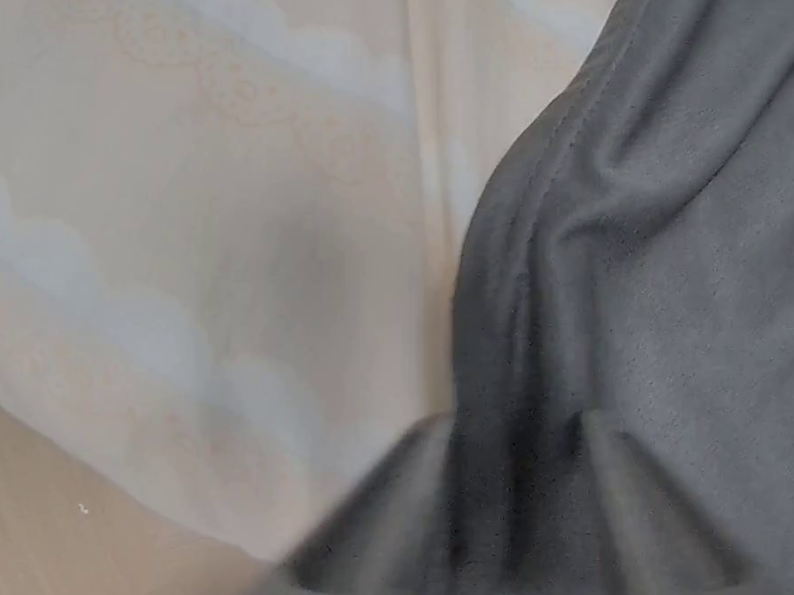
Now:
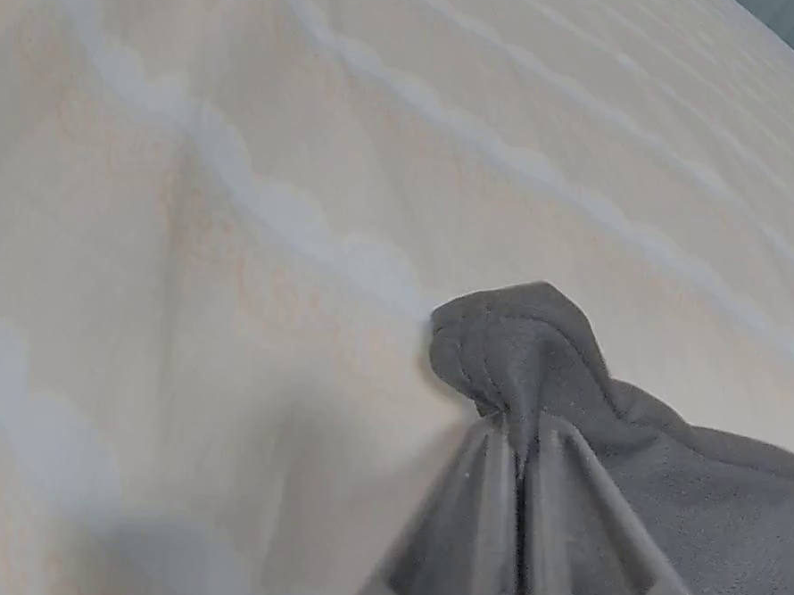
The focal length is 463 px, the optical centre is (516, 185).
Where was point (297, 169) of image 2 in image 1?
out of view
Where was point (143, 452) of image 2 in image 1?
out of view
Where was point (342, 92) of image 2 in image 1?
out of view
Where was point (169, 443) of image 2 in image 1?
out of view
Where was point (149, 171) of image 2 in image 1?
out of view
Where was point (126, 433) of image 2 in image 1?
out of view
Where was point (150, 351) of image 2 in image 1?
out of view
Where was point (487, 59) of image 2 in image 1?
out of view
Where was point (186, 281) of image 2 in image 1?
out of view
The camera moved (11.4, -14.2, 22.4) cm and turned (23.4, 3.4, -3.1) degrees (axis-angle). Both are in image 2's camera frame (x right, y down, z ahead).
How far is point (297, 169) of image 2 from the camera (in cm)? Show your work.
Match in image 1: out of view, so can't triangulate
Depth by eye ≈ 12.2 cm
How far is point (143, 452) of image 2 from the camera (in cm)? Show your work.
Match in image 1: out of view, so can't triangulate
Depth by eye ≈ 6.4 cm
